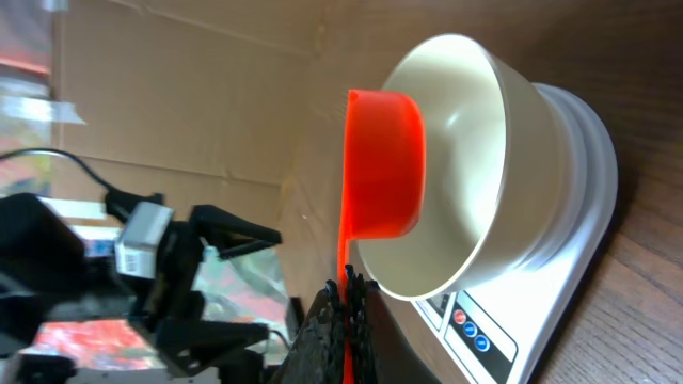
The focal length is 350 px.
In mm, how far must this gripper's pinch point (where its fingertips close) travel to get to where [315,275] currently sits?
607

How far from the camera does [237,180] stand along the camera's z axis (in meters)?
1.028

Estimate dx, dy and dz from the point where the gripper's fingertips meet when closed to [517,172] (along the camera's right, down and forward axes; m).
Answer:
(0.079, -0.043, 0.057)

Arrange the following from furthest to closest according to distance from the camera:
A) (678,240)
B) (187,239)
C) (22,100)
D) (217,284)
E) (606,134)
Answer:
(217,284), (22,100), (187,239), (606,134), (678,240)

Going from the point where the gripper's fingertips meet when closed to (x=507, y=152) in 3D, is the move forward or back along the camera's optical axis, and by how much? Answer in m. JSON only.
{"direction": "forward", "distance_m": 0.054}

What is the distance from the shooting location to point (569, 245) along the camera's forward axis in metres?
0.197

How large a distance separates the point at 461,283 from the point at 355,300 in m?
0.113

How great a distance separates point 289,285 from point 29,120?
77.6 cm

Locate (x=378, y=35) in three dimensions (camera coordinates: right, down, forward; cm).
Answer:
(6.5, -25.1, 56.2)

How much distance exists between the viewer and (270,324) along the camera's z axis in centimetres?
124.4

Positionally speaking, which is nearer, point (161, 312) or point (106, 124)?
point (161, 312)

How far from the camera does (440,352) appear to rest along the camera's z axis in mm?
322

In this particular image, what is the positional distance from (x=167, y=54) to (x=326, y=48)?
403 mm

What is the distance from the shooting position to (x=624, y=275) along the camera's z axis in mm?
191

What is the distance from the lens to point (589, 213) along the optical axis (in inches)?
7.51

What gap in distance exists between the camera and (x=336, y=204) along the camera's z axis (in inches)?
24.83

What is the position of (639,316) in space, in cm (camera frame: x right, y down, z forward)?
(16.0, 6.7, 18.2)

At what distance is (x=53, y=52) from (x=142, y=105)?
0.218 metres

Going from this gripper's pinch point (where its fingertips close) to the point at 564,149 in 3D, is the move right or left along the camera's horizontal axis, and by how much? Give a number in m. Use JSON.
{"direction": "right", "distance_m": 0.121}

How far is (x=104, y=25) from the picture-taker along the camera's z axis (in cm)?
82.2

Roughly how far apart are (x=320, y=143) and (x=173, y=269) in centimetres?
52.6

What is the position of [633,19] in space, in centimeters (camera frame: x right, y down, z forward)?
(17.7, -10.2, 20.5)

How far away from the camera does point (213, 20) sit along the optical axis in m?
0.863

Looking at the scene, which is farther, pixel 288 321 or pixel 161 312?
pixel 288 321

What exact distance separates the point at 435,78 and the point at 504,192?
13.2cm

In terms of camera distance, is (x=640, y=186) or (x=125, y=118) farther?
(x=125, y=118)

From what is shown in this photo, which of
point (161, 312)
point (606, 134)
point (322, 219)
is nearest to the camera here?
point (606, 134)
